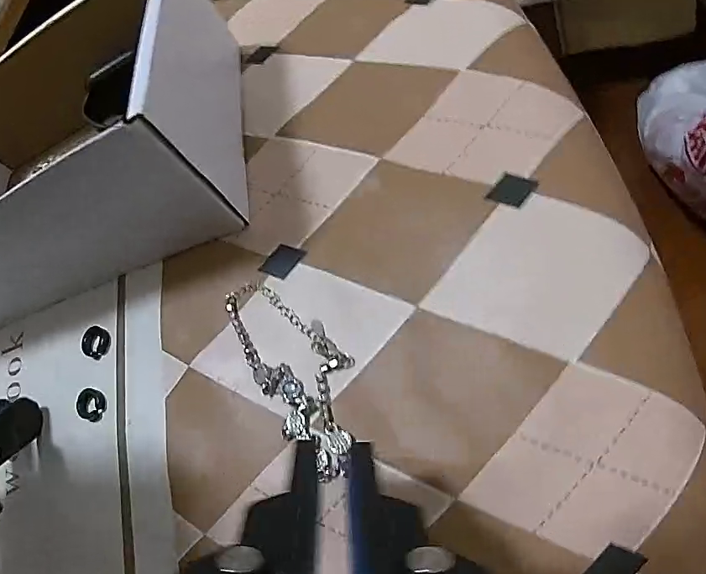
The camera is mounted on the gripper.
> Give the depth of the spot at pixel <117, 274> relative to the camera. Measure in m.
0.208
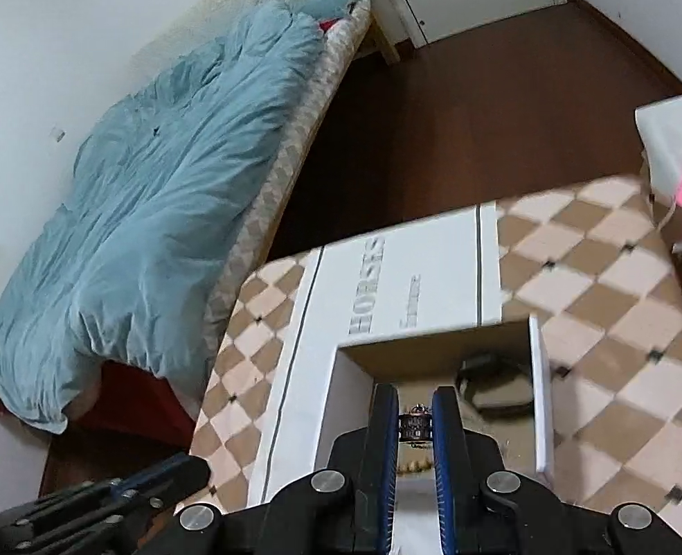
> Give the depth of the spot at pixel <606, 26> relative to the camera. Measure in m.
1.403
